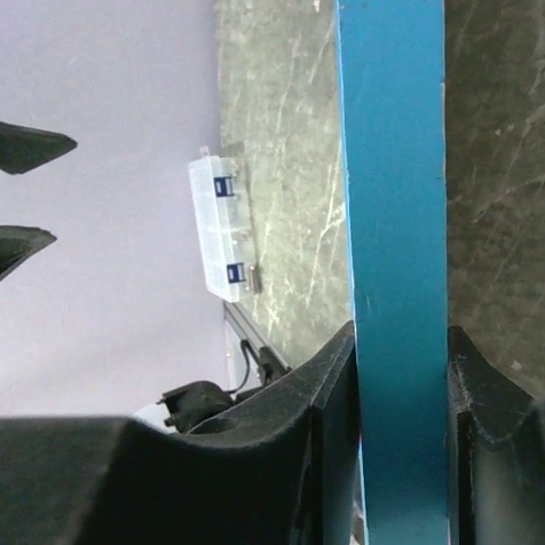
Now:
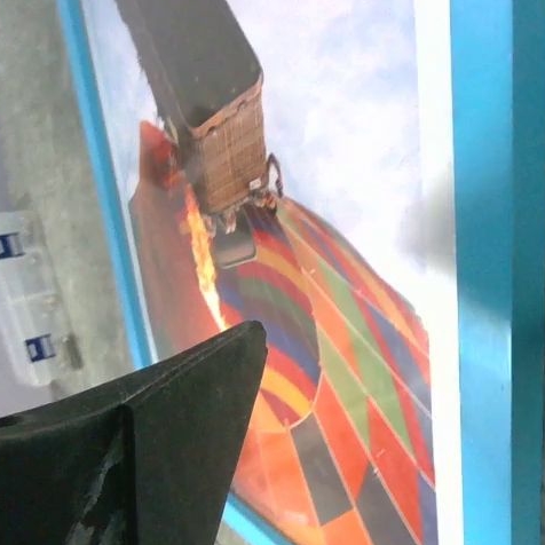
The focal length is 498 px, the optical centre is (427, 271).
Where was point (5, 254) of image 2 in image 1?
[221, 193]
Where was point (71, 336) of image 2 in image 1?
[257, 266]
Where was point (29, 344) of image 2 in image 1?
[229, 268]
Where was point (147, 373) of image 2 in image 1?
on the gripper
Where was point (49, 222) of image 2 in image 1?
[258, 174]
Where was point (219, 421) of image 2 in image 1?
on the gripper
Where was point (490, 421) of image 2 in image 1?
out of view
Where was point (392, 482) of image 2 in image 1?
out of view
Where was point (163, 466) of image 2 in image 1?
on the gripper
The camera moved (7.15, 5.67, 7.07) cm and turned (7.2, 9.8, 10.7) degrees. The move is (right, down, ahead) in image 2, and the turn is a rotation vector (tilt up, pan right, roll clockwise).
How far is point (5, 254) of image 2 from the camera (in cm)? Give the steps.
In image 1: (221, 193)
Lens distortion: too large to triangulate
Depth: about 53.6 cm
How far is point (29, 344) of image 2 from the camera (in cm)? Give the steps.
In image 1: (229, 268)
Lens distortion: too large to triangulate
Depth: about 54.8 cm
